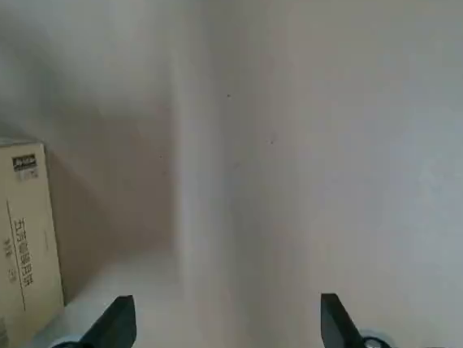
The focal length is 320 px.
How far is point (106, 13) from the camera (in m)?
0.49
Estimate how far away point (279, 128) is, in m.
0.50
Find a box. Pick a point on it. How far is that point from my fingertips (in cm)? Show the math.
Where the fingertips would meet: pixel (230, 296), depth ≈ 15.6 cm
Box: pixel (23, 277), depth ≈ 53.8 cm
Ahead = object depth - fingertip depth = 53.8 - 15.6 = 38.2 cm
Right of the fingertips ≈ -37.8 cm
Down from the fingertips ≈ 10.3 cm
Distance = sqrt(ahead^2 + right^2 + down^2) = sqrt(38.2^2 + (-37.8)^2 + 10.3^2) = 54.7 cm
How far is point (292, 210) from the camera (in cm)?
52.7
